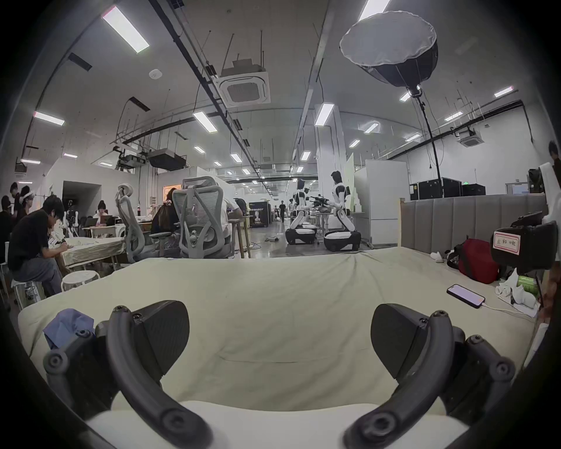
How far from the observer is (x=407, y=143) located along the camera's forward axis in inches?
215.75

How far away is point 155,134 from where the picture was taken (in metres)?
5.259

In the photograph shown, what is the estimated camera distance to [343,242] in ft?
9.479

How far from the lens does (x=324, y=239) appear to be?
3068mm

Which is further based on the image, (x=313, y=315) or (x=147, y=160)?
(x=147, y=160)

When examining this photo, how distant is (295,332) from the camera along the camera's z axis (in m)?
0.347

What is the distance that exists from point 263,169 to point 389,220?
6.533 m

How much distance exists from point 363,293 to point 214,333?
1.596 feet

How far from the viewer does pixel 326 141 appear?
18.827 ft

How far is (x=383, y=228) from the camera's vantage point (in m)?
2.917

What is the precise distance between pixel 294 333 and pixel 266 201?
7255mm

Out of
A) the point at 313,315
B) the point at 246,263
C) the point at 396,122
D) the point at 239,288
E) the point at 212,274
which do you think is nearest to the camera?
the point at 313,315

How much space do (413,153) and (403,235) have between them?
24.484 ft

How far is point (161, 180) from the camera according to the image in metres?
6.062

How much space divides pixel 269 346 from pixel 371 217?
3.218m

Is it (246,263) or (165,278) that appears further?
(246,263)

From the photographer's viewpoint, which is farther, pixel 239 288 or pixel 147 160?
pixel 147 160

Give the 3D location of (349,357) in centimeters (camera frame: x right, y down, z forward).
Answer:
(13.4, 26.3, 24.2)

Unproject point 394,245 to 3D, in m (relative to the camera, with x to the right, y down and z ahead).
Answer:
(2.316, 0.424, 2.877)

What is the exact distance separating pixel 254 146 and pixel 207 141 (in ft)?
7.821

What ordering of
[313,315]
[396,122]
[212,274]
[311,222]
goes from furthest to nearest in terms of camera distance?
[396,122], [311,222], [212,274], [313,315]

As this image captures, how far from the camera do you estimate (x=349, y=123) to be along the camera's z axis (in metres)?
5.903

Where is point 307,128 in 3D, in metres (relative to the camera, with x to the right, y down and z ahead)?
(1.130, -4.075, 6.244)
